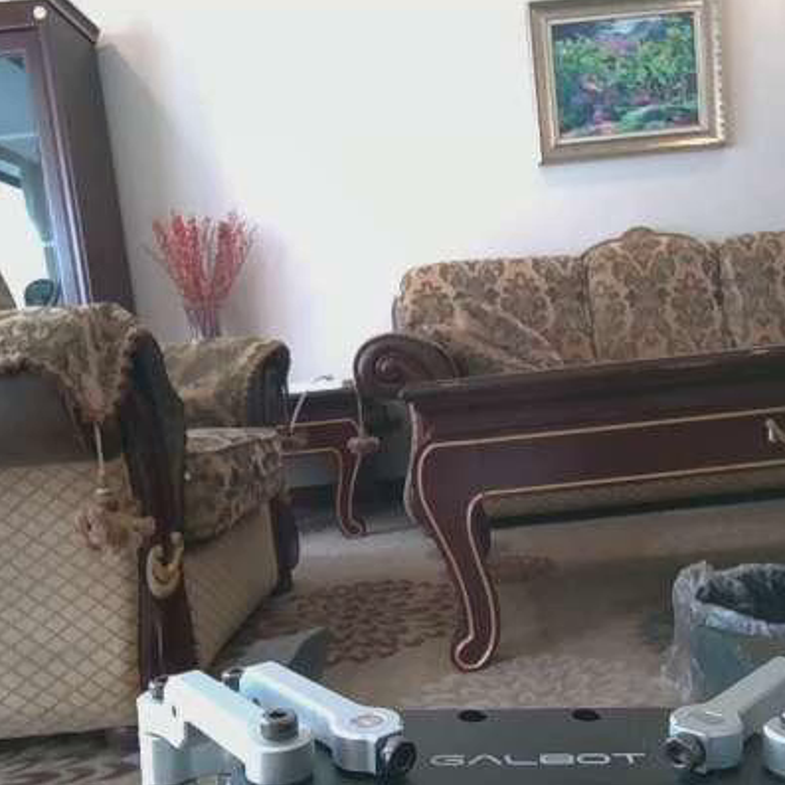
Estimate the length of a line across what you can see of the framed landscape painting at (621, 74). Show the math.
True span ~ 77.8 cm
Edges: (534, 83), (721, 65)
Apparent span = sqrt((721 - 534)**2 + (83 - 65)**2) = 188 px
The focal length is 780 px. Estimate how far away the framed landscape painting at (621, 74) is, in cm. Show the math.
Depth = focal length * true span / apparent span = 780 * 77.8 / 188 = 322.8 cm
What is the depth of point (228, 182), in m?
3.257
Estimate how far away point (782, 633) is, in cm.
70.3
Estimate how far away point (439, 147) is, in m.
3.255
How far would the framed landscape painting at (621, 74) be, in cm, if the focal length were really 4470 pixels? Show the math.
Depth = focal length * true span / apparent span = 4470 * 77.8 / 188 = 1849.8 cm
